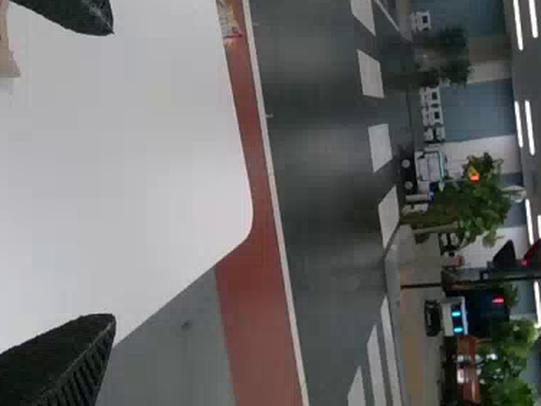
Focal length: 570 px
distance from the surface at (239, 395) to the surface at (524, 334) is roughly 29.7 ft
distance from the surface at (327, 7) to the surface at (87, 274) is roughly 17.0 ft
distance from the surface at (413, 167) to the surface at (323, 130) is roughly 17.6 ft
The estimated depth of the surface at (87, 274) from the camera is 1.2 ft.
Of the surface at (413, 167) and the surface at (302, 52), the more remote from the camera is the surface at (413, 167).
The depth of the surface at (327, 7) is 16.9 ft.
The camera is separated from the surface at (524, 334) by 32.9 ft.
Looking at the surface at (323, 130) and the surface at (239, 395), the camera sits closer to the surface at (239, 395).
